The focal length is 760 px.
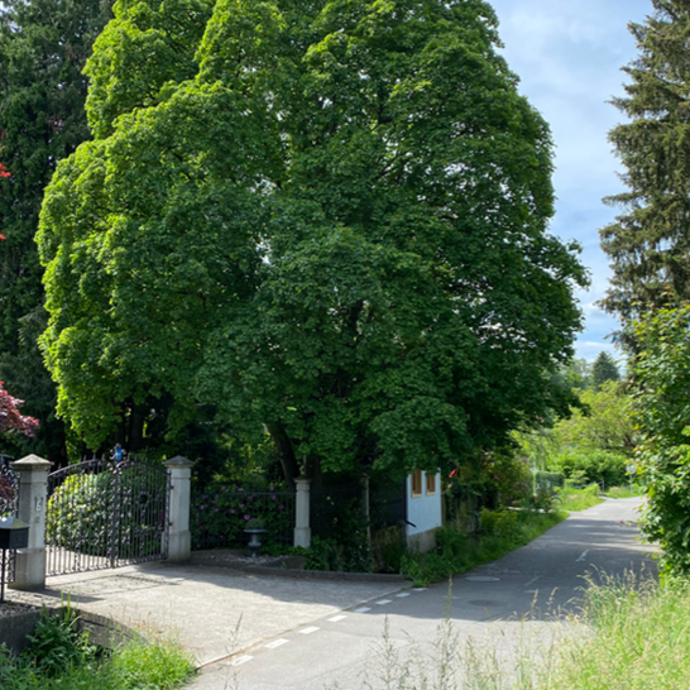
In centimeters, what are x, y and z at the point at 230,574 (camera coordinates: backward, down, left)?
(-1410, 426, 212)

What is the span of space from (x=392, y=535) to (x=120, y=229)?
9992mm

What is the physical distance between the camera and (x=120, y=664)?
22.9ft

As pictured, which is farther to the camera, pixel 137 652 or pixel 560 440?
pixel 560 440

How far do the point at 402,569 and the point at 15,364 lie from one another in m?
14.7

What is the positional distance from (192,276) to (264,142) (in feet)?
11.5

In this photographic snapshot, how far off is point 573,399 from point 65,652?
1163 centimetres

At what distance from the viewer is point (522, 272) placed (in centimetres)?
1578

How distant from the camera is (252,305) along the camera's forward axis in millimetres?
14388

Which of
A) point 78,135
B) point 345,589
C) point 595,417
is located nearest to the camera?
point 345,589

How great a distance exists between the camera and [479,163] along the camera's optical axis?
1499 centimetres

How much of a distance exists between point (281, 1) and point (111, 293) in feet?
24.4

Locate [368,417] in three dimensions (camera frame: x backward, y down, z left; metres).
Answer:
(-14.21, 1.35, -0.43)

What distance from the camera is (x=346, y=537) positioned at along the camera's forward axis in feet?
54.6

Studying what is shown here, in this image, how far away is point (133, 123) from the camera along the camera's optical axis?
15387 mm

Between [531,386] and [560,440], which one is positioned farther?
[560,440]

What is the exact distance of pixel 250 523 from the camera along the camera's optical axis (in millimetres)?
16024

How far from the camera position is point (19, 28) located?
3009 centimetres

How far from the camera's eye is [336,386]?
15.9 m

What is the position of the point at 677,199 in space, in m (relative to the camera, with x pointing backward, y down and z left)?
(-22.43, -4.21, -9.60)

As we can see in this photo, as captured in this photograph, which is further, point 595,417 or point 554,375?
point 595,417

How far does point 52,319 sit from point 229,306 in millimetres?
4716

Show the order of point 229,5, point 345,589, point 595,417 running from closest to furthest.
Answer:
point 345,589, point 229,5, point 595,417
